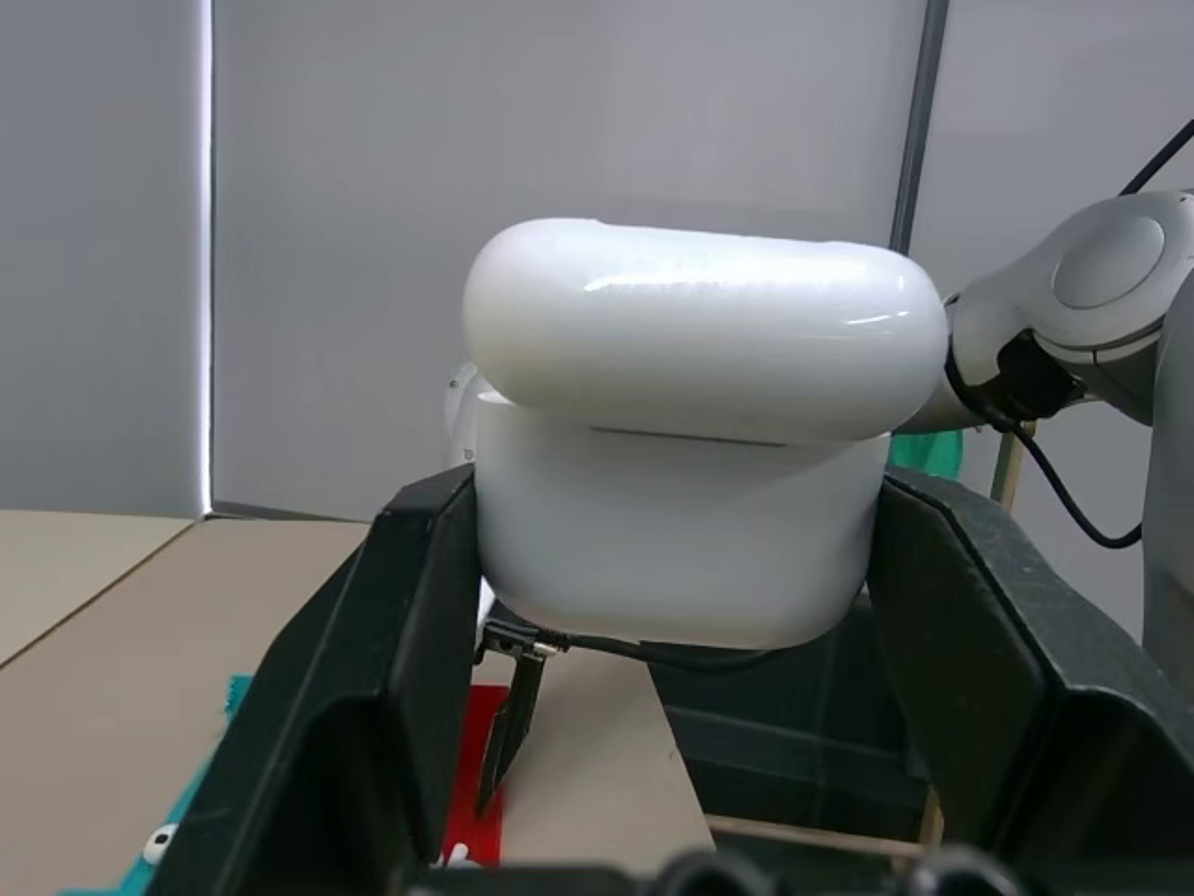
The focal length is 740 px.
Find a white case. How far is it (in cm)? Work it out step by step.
Position in the image: (680, 448)
Endpoints: (476, 419), (887, 455)
Size in the image = √((887 − 476)² + (455 − 419)²) = 413 px
True size ≈ 5.0 cm
Depth = focal length × true size / size in the image = 740 × 5.0 / 413 = 9.0 cm
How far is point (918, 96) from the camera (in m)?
1.04
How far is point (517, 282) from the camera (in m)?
0.07
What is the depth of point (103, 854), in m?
0.28
